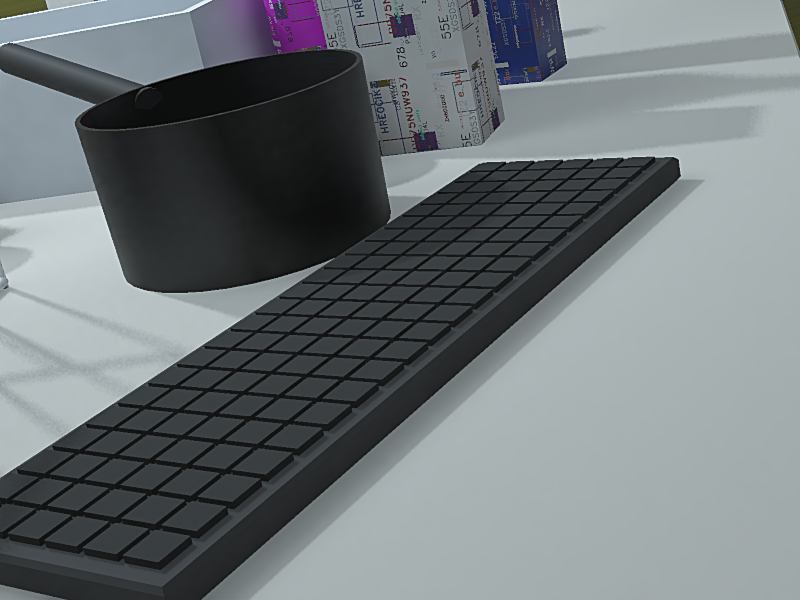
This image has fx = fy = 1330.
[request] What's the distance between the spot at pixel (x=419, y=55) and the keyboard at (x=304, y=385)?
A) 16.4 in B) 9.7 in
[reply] A
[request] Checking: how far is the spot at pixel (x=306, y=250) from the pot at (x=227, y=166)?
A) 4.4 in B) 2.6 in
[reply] B
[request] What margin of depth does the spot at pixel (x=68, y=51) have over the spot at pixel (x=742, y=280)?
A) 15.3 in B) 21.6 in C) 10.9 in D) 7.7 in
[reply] A
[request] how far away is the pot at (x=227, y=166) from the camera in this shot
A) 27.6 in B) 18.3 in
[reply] A
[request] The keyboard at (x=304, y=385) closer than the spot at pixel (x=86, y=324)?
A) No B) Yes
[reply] B
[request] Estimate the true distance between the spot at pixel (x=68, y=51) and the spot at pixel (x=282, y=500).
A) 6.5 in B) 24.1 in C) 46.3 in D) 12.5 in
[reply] B
